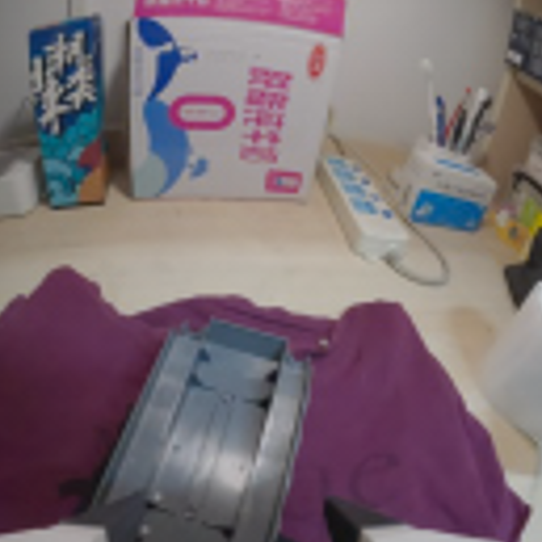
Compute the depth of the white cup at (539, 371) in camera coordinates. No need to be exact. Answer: roughly 24cm
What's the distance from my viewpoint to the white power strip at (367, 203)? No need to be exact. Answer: roughly 44cm
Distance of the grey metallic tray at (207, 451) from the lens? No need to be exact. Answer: roughly 20cm
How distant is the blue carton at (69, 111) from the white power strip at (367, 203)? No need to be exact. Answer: roughly 36cm
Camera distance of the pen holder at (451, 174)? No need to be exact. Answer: roughly 46cm
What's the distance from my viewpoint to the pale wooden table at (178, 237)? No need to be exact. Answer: roughly 38cm
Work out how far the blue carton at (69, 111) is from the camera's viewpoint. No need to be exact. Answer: roughly 32cm
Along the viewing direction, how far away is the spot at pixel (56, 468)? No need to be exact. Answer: roughly 17cm
